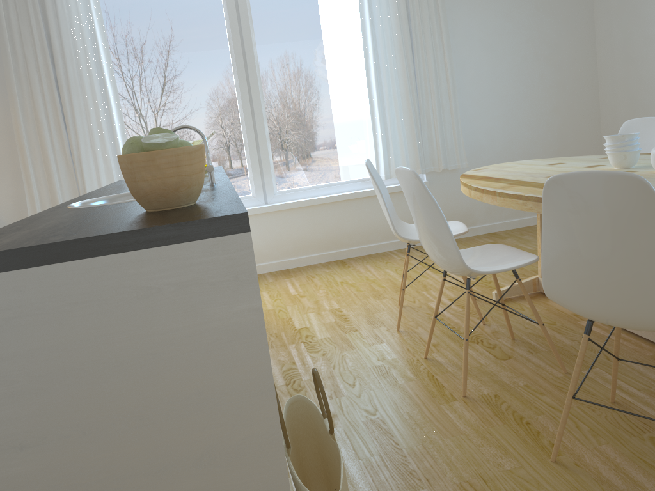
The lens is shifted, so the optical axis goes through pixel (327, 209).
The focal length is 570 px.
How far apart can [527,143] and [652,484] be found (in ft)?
12.3

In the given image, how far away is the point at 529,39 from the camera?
4.85m

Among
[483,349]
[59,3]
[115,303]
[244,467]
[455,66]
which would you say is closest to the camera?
[115,303]

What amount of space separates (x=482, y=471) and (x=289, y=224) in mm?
3063

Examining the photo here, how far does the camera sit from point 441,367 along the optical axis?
8.09 ft

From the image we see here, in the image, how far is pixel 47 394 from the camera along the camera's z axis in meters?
1.07

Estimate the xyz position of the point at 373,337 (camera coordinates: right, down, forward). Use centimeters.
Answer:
(24, 66, 291)

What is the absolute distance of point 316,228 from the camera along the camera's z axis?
15.3 feet

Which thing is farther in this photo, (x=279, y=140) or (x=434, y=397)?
(x=279, y=140)

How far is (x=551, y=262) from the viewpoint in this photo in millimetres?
1616

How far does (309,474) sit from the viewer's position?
1.69 m

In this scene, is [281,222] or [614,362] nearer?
[614,362]

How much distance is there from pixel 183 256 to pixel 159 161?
292 millimetres

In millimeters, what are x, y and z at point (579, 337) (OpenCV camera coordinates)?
(1149, 585, 2585)

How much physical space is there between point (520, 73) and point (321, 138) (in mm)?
1817

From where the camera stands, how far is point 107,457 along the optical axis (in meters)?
1.10

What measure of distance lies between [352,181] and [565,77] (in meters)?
2.10

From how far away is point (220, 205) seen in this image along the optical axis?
4.21 ft

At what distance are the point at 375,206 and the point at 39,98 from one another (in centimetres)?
267

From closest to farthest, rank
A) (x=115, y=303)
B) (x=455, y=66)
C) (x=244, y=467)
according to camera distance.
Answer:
(x=115, y=303) → (x=244, y=467) → (x=455, y=66)

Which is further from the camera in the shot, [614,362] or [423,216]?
[423,216]

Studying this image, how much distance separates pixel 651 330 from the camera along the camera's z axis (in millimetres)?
1502

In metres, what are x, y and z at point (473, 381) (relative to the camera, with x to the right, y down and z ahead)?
(0.59, 0.70, 2.31)
